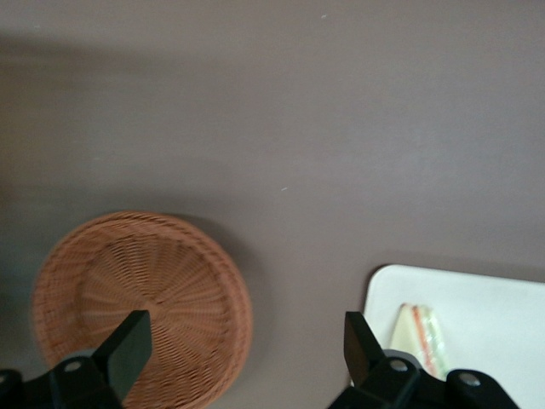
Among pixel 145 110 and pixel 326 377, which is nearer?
pixel 145 110

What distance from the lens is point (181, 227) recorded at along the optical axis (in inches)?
16.33

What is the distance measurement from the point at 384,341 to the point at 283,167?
0.965ft

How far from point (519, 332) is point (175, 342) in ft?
1.645

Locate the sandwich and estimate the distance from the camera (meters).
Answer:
(419, 335), 0.481 meters

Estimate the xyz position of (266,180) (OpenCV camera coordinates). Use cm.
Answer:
(-1.1, -4.0, 46.3)

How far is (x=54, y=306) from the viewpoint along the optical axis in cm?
45.0

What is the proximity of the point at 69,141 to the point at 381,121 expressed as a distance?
437mm

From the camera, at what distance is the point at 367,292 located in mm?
474

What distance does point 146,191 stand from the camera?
46.8 centimetres

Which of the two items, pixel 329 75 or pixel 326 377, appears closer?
pixel 329 75

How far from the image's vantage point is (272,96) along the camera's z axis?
45.1 cm

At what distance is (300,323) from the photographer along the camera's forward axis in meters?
0.487

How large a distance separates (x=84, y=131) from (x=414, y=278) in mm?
511

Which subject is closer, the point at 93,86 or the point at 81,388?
the point at 81,388

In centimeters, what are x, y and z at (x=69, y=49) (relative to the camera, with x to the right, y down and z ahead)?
(-28.1, -21.8, 44.9)

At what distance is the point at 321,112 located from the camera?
452 millimetres

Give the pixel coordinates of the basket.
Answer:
(140, 302)

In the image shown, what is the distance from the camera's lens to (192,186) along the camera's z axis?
18.32 inches
